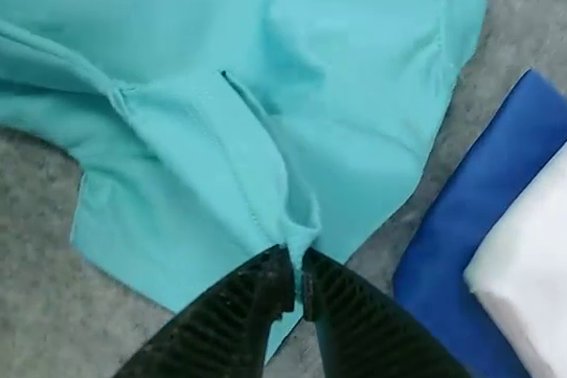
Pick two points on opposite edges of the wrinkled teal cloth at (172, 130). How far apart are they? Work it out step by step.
Physical span ~ 18.3 cm
Opposite edges: (26, 130), (435, 130)
Span in the image = 435 - 26 = 409 px
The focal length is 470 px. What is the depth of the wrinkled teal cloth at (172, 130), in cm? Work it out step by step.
Depth = focal length * physical span / span in the image = 470 * 18.3 / 409 = 21.0 cm
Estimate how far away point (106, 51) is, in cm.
21.0
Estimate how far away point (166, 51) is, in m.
0.214
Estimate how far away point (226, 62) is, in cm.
21.7
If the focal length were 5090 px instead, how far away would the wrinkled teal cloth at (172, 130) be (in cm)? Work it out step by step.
Depth = focal length * physical span / span in the image = 5090 * 18.3 / 409 = 227.7 cm
